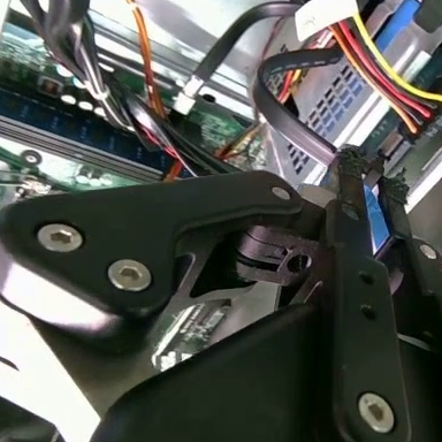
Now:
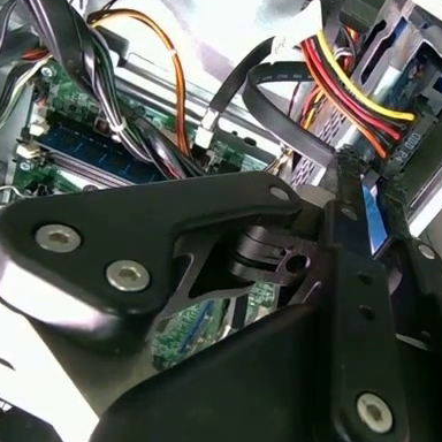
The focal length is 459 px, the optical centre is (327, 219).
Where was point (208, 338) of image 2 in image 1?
hidden
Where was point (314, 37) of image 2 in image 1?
[350, 19]
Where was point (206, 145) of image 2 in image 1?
[186, 111]
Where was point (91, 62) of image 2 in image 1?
[78, 29]
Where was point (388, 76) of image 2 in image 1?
[420, 59]
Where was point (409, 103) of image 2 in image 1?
[433, 82]
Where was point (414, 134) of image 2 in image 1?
out of view
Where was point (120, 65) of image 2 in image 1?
hidden
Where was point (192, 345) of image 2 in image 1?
hidden
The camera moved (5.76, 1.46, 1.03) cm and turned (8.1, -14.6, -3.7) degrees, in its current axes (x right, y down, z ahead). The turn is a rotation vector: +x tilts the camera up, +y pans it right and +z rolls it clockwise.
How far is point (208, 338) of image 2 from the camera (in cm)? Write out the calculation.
Same point in image 1: hidden, so can't triangulate
Depth by eye: about 32.1 cm
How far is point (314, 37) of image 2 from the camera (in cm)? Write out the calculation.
Same point in image 1: (350, 19)
Lens distortion: small
With the camera's turn undone = (350, 19) rotated by (-8.1, 14.6, 3.7) degrees = (478, 90)
Parallax in x = 478 - 314 = 164 px
Pixels from centre = 478 - 327 = 151 px
Depth = (focal length * move right - pixels from centre * move ahead) / parallax = (459 * 5.76 - 151 * 1.03) / 164 = (2643.84 - 155.53) / 164 = 2488.31 / 164 = 15.2 cm
